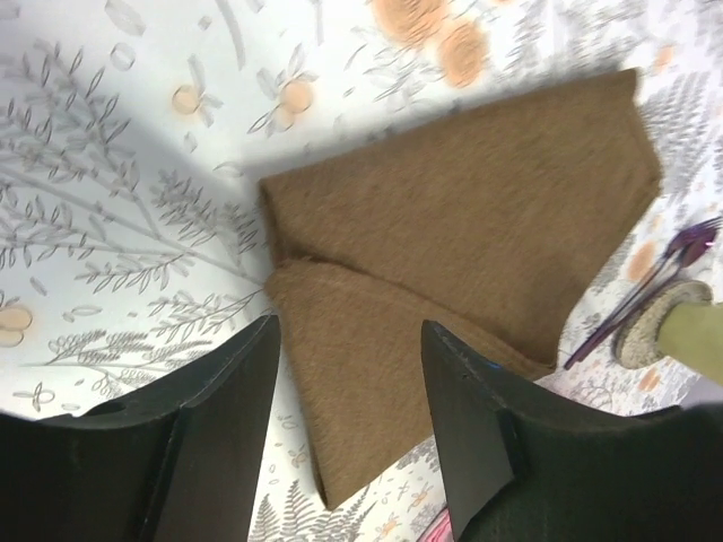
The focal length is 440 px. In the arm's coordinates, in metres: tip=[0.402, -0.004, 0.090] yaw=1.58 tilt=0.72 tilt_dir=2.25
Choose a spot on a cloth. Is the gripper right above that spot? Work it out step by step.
Cloth: pixel (482, 217)
Spot straight below the gripper: (291, 281)
Offset right in the image ≈ 0.129 m
Offset up in the image ≈ 0.000 m
Image right, in the arm's axes = (cos(yaw), sin(yaw)) = (cos(1.58), sin(1.58)) = (-0.009, 1.000)
Image up, in the arm's axes = (-sin(yaw), cos(yaw)) = (-1.000, -0.009)
Move = offset right × image right + offset up × image up = 0.129 × (-0.009, 1.000) + 0.000 × (-1.000, -0.009) = (-0.001, 0.129) m
New position = tip + move = (0.402, -0.004) + (-0.001, 0.129) = (0.401, 0.125) m
Length of the move = √((-0.001)² + 0.129²) = 0.129 m
Lined up (within 0.02 m)? 0.129 ≥ 0.02, so no
